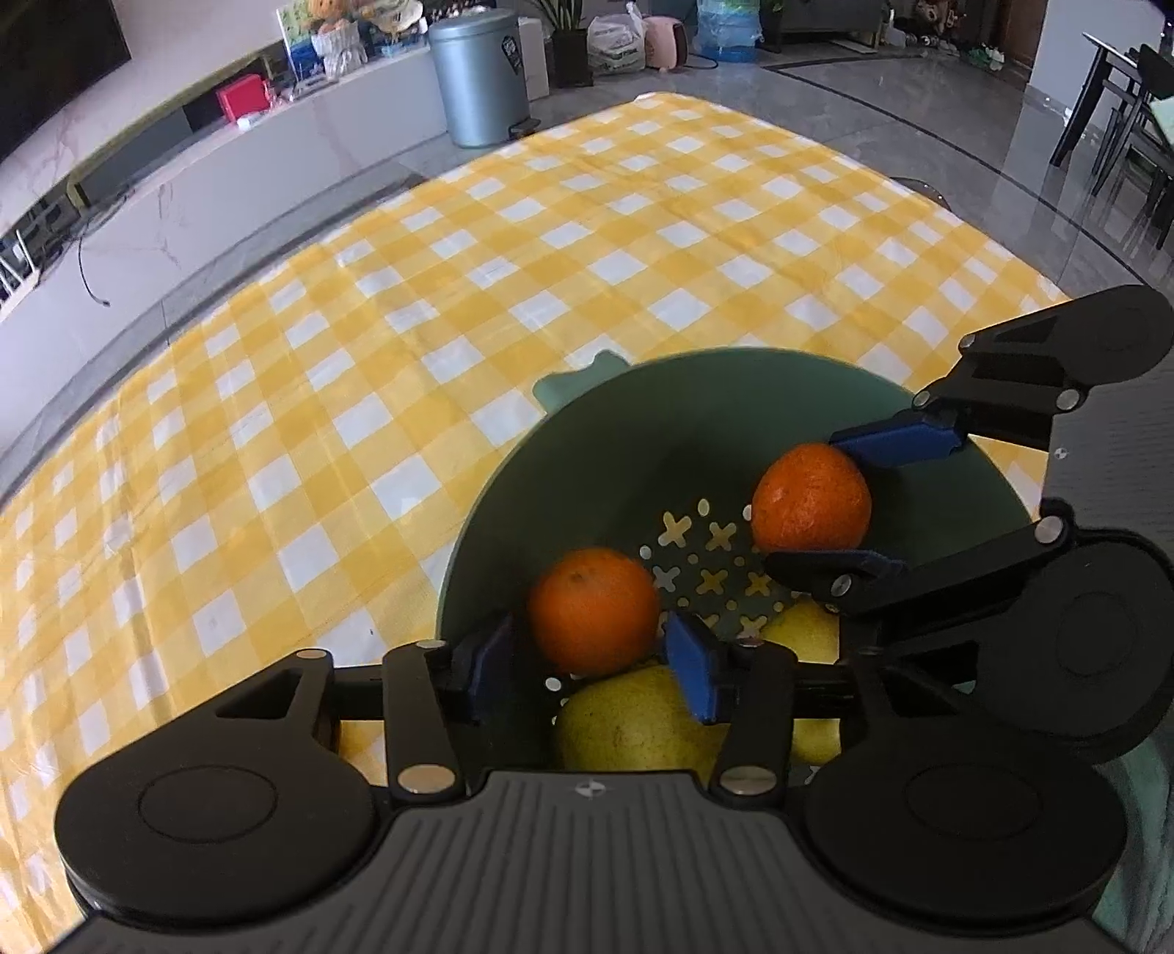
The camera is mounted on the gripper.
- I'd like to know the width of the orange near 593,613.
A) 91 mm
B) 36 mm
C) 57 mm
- B
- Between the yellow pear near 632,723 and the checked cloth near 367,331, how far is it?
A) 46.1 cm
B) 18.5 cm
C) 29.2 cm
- C
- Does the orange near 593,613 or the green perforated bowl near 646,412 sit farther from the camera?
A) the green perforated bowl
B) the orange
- A
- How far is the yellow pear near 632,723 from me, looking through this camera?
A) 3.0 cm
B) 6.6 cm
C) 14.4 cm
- C
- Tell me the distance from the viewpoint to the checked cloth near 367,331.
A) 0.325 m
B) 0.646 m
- A
